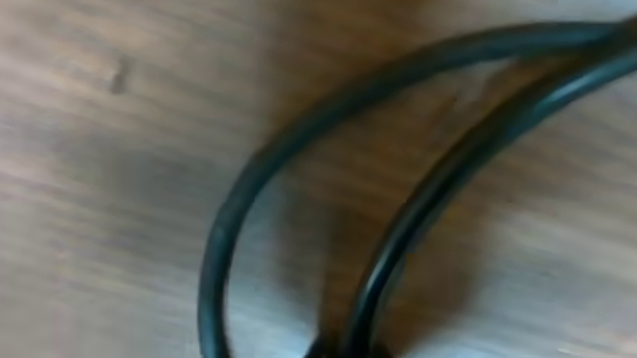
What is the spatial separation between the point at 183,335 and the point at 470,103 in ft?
0.225

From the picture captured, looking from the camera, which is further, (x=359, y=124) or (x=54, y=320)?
(x=54, y=320)

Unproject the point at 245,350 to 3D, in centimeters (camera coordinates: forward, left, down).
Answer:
(9.9, 1.4, 3.3)

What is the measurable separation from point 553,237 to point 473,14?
0.121 feet

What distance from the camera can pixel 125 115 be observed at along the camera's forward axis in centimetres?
8.5

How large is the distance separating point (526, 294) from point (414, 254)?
20mm

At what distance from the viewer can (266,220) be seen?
87 mm

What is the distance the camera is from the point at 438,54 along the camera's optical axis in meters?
0.071

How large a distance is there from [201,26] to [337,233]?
3.8 cm

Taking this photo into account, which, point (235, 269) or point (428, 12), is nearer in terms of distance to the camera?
point (428, 12)

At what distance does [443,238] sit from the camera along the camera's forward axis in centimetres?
8.3

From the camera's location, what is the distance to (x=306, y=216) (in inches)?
3.35

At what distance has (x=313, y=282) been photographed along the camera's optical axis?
0.090m

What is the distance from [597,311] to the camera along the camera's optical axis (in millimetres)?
83

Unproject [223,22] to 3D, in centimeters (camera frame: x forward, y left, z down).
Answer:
(7.6, 1.4, -2.3)

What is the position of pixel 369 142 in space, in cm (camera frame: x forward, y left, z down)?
(7.8, -0.8, -0.5)

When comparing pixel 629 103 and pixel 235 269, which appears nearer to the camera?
pixel 629 103

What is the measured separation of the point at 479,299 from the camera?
0.086m

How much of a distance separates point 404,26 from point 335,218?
0.032m

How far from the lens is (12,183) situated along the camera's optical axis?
94 millimetres

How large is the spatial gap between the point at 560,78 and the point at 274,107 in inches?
1.63
